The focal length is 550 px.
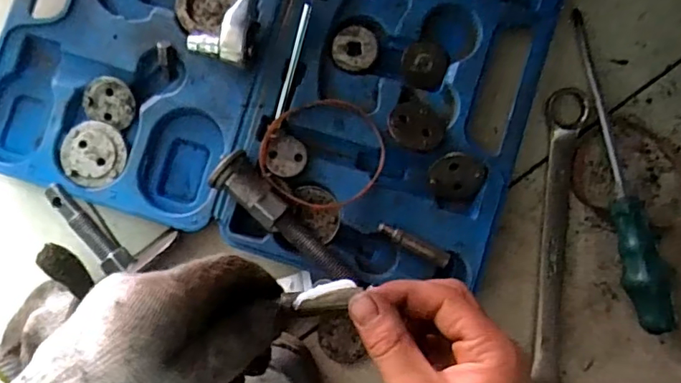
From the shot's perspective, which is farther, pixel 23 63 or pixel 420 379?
pixel 23 63

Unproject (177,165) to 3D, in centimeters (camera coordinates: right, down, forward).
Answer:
(-12.7, -2.0, 42.6)

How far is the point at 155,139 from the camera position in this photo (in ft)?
1.364

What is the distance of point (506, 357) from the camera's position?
25.0 centimetres

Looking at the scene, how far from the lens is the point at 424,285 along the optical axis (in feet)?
0.913

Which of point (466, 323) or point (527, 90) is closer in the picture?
point (466, 323)

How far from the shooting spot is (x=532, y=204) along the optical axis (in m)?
0.419

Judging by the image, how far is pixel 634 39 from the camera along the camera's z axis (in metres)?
0.424

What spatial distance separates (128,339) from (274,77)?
239 millimetres

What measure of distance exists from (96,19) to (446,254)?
0.316 metres

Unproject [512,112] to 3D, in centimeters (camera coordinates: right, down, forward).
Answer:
(12.7, -5.8, 40.2)

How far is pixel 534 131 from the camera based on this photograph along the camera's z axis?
1.391ft

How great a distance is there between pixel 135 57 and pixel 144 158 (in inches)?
3.05

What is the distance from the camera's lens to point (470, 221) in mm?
401

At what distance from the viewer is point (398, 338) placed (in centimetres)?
26.0

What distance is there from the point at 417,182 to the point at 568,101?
0.134 metres

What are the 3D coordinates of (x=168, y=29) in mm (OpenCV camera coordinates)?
(-130, -122, 412)

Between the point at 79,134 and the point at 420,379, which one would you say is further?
the point at 79,134

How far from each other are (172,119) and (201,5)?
90mm

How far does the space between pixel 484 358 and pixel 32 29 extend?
39.8 centimetres

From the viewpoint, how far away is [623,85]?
1.384ft
